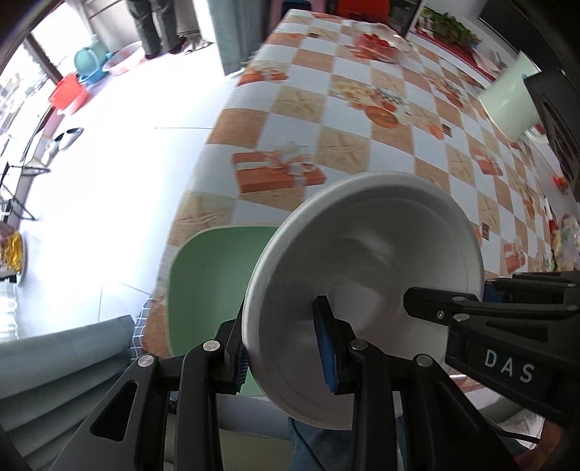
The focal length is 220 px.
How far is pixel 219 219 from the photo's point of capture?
22.5 centimetres

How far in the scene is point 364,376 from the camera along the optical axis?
6.1cm

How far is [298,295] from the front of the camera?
0.388 ft

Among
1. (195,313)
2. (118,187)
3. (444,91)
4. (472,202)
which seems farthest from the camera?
(118,187)

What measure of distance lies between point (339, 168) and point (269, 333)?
0.21 m

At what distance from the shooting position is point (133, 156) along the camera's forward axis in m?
0.86

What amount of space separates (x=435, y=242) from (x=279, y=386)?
0.366 ft

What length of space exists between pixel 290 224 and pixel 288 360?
71mm

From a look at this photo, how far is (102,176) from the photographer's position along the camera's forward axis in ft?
2.75

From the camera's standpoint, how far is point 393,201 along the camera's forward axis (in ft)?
0.30

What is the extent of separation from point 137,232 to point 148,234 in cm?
6.4

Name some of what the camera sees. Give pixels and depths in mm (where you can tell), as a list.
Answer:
- white bowl (377, 253): 130 mm
- table (362, 120): 259 mm
- pale mint container (511, 105)
- red-and-clear dish (377, 45)
- floor (108, 180): 836 mm
- pale green plate (210, 286): 190 mm

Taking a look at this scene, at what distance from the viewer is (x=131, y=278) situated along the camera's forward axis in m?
0.77

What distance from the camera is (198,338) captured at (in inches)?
7.16

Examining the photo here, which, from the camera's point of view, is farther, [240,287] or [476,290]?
[240,287]

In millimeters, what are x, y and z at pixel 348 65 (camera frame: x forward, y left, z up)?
(282, -109, 320)

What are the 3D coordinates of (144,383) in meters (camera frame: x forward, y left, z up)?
(0.053, 0.047, -0.045)

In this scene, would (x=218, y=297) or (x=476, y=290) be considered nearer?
(x=476, y=290)
